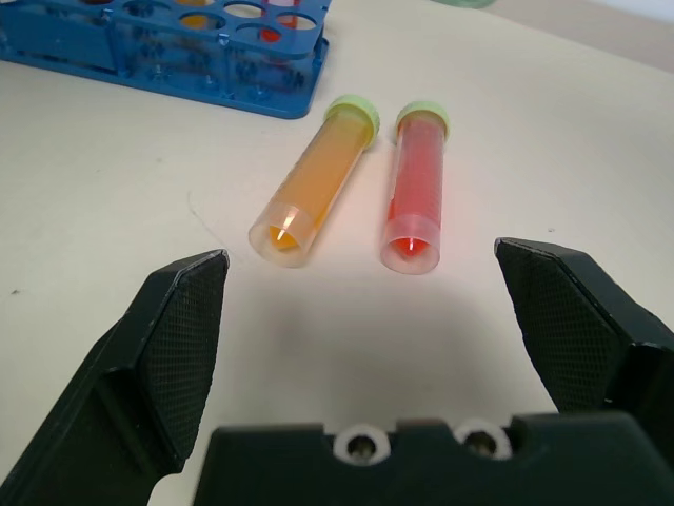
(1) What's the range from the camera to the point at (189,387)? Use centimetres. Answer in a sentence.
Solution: The distance from the camera to the point at (189,387) is 8 cm.
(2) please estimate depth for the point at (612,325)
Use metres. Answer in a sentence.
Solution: The depth of the point at (612,325) is 0.06 m.
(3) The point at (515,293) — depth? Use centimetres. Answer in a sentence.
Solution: From the lens, the point at (515,293) is about 10 cm away.
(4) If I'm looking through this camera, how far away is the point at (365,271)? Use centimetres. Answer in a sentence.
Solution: In this image, the depth of the point at (365,271) is roughly 19 cm.
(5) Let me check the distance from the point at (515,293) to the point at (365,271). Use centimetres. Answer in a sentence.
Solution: The estimated distance from the point at (365,271) to the point at (515,293) is 10 cm.
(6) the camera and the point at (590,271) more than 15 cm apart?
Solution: nope
